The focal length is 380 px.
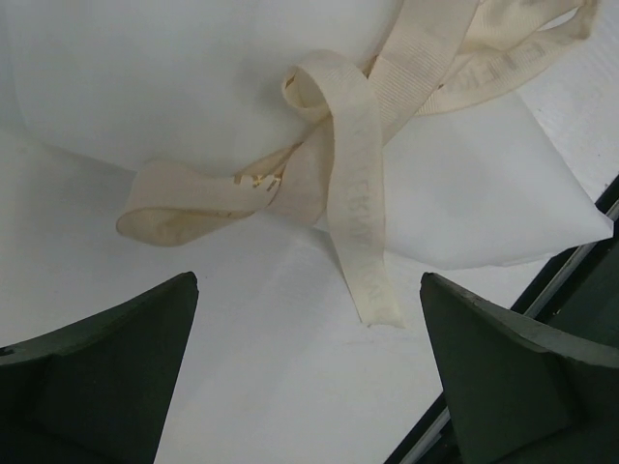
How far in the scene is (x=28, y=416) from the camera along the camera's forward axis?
0.203 feet

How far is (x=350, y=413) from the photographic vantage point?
0.28m

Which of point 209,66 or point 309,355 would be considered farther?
point 309,355

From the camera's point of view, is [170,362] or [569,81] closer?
[170,362]

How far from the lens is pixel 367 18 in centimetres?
13.1

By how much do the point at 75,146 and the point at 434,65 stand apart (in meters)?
0.16

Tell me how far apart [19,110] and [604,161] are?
1.051 ft

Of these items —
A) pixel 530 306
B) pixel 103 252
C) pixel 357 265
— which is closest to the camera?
pixel 103 252

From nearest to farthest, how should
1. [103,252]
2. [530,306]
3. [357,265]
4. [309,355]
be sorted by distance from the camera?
[103,252], [357,265], [309,355], [530,306]

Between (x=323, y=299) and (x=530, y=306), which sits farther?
(x=530, y=306)

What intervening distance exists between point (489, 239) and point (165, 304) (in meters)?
0.16

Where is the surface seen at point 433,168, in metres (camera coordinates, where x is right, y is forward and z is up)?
(0.055, 0.170, 0.031)

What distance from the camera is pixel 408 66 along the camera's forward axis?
132 millimetres

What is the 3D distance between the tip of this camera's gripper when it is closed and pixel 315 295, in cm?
8.5

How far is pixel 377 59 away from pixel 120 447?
13.9 cm

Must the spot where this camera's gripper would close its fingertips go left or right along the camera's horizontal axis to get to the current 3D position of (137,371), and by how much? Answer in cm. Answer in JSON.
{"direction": "left", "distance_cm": 4.4}

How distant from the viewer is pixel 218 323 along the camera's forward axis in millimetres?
227

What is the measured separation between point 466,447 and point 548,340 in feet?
0.15

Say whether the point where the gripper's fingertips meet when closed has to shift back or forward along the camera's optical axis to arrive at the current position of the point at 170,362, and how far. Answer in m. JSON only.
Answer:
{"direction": "back", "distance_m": 0.027}

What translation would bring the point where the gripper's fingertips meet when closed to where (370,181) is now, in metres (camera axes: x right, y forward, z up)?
(0.025, 0.003, 0.040)

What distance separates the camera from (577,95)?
21.4 centimetres

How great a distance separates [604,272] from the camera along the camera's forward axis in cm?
27.6

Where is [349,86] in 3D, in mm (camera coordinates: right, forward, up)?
(13, 127, 51)

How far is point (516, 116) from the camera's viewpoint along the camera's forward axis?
170 millimetres

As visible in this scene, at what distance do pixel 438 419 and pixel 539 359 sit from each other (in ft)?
0.91

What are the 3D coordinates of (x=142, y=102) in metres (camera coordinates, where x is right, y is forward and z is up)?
(-0.070, 0.156, 0.056)

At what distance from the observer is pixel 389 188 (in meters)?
0.17
